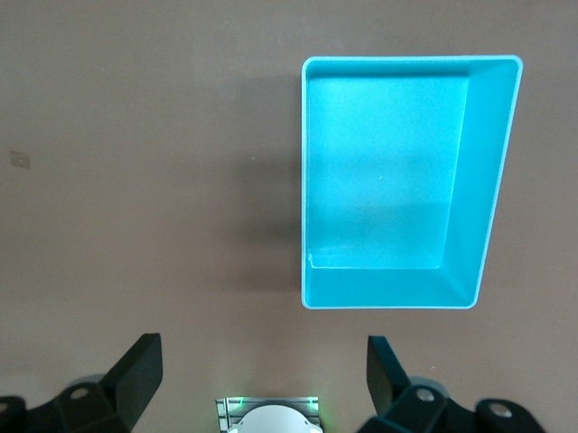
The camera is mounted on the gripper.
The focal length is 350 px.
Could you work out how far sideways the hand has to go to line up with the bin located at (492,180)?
10.3 in right.
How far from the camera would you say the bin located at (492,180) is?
About 16.8 in.
